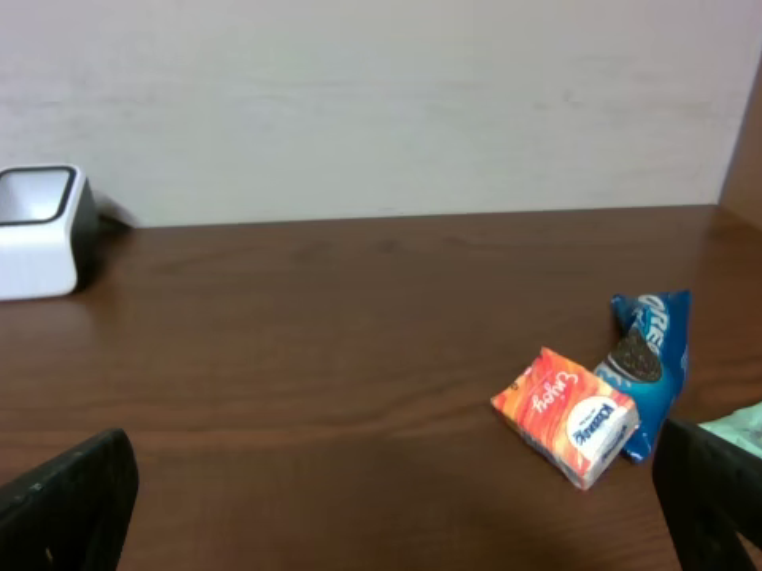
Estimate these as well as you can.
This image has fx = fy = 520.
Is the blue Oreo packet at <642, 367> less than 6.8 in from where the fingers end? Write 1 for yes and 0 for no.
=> 0
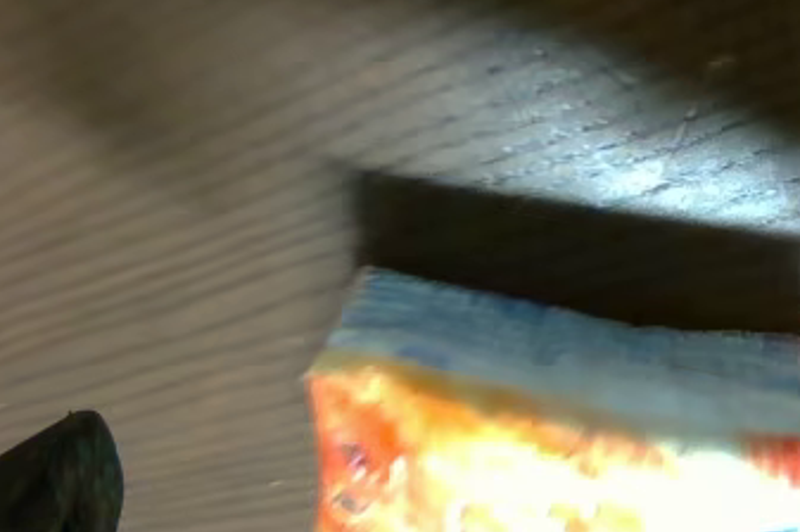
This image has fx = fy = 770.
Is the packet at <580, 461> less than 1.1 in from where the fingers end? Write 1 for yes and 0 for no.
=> 1
